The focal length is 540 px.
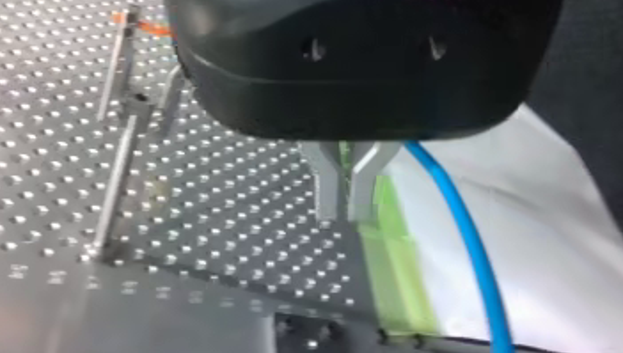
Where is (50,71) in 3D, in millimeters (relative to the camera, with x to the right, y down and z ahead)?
(-205, -82, 424)

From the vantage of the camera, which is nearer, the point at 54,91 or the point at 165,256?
the point at 165,256

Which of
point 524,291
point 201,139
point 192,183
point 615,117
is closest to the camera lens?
point 192,183

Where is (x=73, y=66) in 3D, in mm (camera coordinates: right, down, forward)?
(-192, -89, 435)

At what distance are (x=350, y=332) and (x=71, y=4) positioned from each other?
381 mm

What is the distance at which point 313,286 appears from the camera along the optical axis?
0.382m

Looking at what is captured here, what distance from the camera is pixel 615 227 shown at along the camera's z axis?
2.180 ft

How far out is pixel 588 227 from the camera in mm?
637

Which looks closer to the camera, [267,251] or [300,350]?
[300,350]

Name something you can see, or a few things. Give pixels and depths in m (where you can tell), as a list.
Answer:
- cable (464, 233)
- orange-tipped clip (134, 23): 0.226 m

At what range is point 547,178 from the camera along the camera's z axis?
2.233 ft

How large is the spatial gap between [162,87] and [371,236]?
22.0 cm

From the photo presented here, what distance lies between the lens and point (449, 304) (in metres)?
0.431

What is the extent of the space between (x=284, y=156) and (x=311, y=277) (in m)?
0.125

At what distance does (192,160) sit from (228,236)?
7.5cm

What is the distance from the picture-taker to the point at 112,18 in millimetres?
505

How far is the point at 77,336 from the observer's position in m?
0.289

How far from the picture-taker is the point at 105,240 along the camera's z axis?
0.322 m
